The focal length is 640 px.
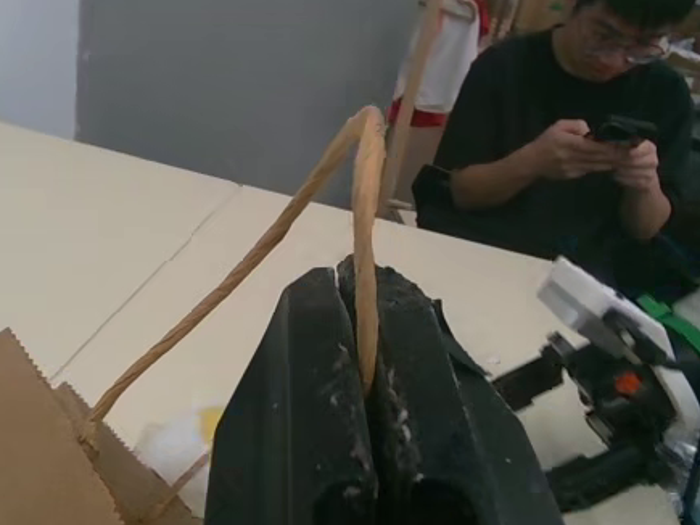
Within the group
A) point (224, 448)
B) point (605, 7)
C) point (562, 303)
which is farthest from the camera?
point (605, 7)

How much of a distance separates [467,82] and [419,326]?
3.504 feet

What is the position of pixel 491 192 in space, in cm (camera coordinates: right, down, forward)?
(22.1, -11.1, 101.9)

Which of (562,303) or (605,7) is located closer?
(562,303)

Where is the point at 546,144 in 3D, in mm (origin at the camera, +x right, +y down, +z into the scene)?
(279, -170, 929)

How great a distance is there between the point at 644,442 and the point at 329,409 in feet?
1.089

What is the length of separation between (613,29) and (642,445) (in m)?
0.740

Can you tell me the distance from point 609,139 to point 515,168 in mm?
136

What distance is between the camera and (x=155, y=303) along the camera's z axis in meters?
0.461

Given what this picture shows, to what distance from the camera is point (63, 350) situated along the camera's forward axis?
0.395 m

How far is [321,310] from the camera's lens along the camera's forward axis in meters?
0.074

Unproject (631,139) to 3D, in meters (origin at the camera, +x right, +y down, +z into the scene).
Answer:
(0.378, -0.167, 0.883)

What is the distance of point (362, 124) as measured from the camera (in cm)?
8.0

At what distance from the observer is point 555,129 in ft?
3.021

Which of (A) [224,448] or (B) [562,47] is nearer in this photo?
(A) [224,448]

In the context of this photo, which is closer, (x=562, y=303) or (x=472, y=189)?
(x=562, y=303)

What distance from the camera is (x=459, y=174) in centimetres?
106.6

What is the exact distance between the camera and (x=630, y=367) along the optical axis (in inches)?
13.18

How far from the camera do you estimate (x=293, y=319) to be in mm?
72

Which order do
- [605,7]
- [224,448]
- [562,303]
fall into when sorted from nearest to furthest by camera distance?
[224,448] < [562,303] < [605,7]

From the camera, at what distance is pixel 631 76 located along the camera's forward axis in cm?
99.2

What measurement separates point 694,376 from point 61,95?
2.962 ft
